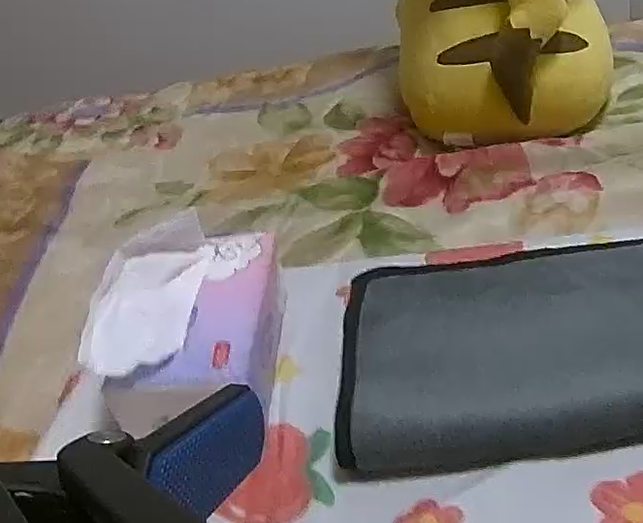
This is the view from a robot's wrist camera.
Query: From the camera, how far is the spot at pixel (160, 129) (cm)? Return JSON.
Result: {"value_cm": 92.3}
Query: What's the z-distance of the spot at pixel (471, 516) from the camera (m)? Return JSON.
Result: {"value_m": 0.355}
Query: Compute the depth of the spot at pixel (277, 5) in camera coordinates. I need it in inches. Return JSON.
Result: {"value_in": 66.4}
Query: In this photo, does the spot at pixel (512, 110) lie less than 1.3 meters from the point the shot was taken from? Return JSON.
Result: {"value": true}
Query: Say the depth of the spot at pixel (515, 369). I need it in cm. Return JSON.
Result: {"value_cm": 41.7}
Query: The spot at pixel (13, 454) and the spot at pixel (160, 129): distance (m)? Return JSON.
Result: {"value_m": 0.538}
